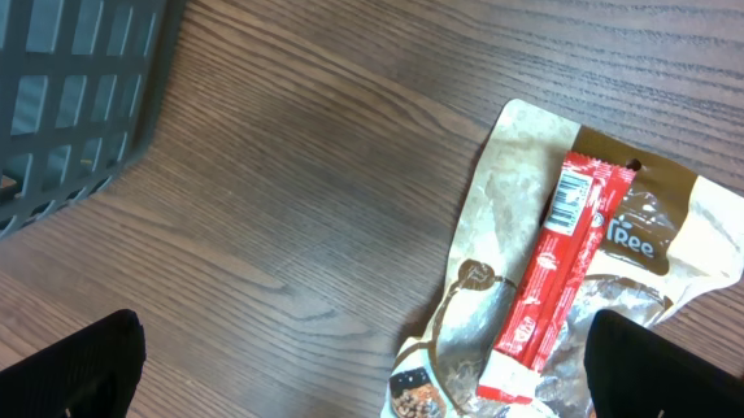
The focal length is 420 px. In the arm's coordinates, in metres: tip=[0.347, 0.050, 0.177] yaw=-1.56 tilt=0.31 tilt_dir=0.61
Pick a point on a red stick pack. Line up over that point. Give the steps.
Red stick pack: at (594, 183)
Going straight down, the gripper lands at: (408, 182)
Error right in the image ≈ 0.097 m
Error up in the image ≈ 0.011 m
Image right, in the arm's axes = (cos(yaw), sin(yaw)) = (cos(-1.56), sin(-1.56)) = (0.011, -1.000)
Image up, in the arm's axes = (-sin(yaw), cos(yaw)) = (1.000, 0.011)
Move = error right * image right + error up * image up = 0.097 * (0.011, -1.000) + 0.011 * (1.000, 0.011) = (0.012, -0.097) m
Goal = tip + move = (0.347, 0.050) + (0.012, -0.097) = (0.359, -0.047) m
Distance to move = sqrt(0.012^2 + (-0.097)^2) = 0.098 m
Lined up before the move (within 0.02 m)? 0.098 >= 0.02, so no
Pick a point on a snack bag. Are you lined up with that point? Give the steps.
Snack bag: at (671, 253)
Going straight down, the gripper lands at: (408, 182)
Error right in the image ≈ 0.146 m
Error up in the image ≈ -0.029 m
Image right, in the arm's axes = (cos(yaw), sin(yaw)) = (cos(-1.56), sin(-1.56)) = (0.011, -1.000)
Image up, in the arm's axes = (-sin(yaw), cos(yaw)) = (1.000, 0.011)
Move = error right * image right + error up * image up = 0.146 * (0.011, -1.000) + (-0.029) * (1.000, 0.011) = (-0.027, -0.146) m
Goal = tip + move = (0.347, 0.050) + (-0.027, -0.146) = (0.320, -0.096) m
Distance to move = sqrt((-0.027)^2 + (-0.146)^2) = 0.148 m
Lined up (within 0.02 m)? 0.148 >= 0.02, so no
